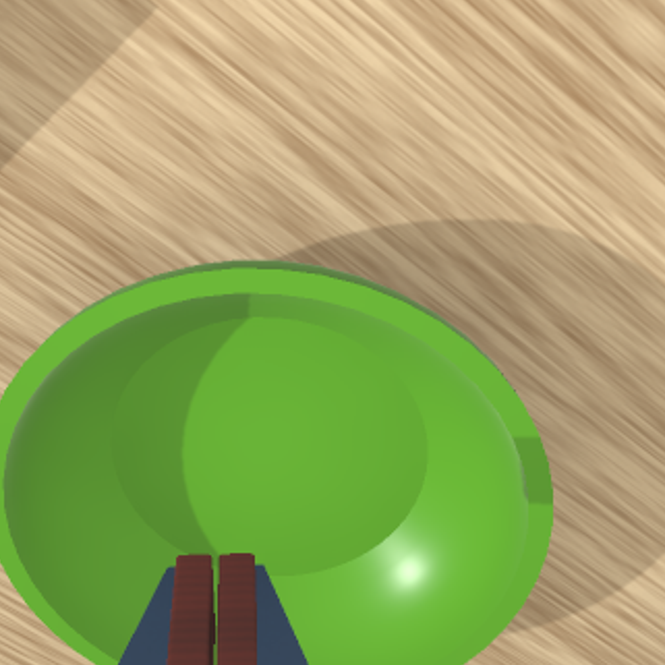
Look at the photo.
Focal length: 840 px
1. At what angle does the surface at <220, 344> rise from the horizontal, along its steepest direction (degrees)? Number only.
0
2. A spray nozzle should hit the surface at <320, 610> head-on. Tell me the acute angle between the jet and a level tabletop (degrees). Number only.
48
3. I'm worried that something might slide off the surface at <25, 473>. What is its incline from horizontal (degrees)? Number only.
66
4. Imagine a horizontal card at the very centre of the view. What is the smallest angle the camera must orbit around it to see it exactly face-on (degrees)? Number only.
28
